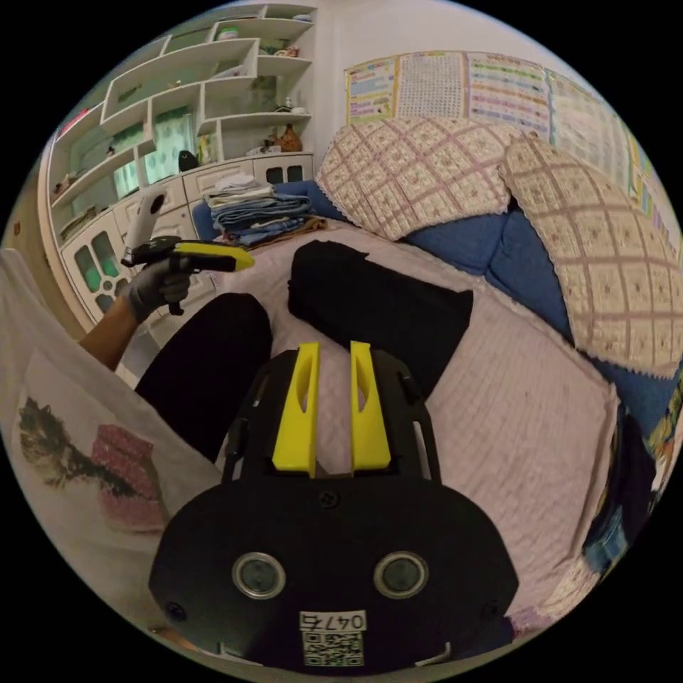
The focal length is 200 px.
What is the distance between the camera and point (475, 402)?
0.284 meters

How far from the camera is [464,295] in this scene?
427 millimetres

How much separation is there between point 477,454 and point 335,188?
3.665ft

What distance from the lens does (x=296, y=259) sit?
21.89 inches

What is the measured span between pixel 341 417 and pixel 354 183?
94.7cm

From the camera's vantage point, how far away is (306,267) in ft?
1.692

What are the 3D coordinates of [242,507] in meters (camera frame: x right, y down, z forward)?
(-0.028, 0.045, 0.040)

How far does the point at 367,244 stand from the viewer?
0.680 meters

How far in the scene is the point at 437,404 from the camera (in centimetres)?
28.6

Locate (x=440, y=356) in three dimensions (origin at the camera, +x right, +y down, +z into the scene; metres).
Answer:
(0.175, 0.019, 0.334)

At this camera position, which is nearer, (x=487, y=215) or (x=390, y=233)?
(x=487, y=215)

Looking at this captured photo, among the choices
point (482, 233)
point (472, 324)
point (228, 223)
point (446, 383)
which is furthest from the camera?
point (228, 223)

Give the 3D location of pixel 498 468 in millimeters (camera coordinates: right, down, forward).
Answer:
(231, 184, 209)

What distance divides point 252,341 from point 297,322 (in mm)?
107

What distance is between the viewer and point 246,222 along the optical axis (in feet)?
2.151

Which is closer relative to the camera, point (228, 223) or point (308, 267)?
point (308, 267)

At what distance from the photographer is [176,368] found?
274 mm

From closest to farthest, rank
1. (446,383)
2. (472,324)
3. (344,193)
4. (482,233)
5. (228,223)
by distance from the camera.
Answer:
1. (446,383)
2. (472,324)
3. (482,233)
4. (228,223)
5. (344,193)

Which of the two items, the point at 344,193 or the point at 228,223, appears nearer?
the point at 228,223

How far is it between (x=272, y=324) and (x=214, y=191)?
100.2 cm

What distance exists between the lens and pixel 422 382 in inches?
11.87

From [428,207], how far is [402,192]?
0.421ft

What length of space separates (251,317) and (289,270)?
266 millimetres
